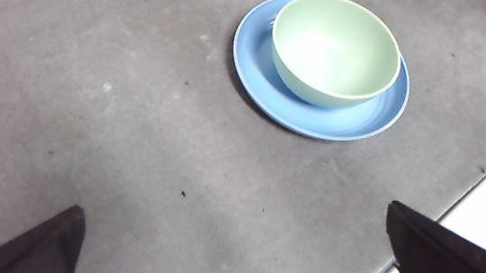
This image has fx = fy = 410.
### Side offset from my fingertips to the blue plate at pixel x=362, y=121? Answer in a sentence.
It's 13.2cm right.

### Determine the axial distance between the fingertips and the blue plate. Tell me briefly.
About 30.3cm along the axis.

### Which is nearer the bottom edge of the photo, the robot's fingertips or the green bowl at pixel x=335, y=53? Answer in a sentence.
The robot's fingertips are nearer the bottom of the photo than the green bowl at pixel x=335, y=53.

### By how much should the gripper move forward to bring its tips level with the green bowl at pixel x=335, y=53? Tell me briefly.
37.5cm in the pointing direction.

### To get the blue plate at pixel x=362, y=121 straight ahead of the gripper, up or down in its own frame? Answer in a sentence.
It's down in the gripper's frame.

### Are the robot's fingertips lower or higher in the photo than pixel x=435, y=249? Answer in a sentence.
The robot's fingertips are higher in the photo.

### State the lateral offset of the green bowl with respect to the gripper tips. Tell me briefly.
Close to 11.5cm right.

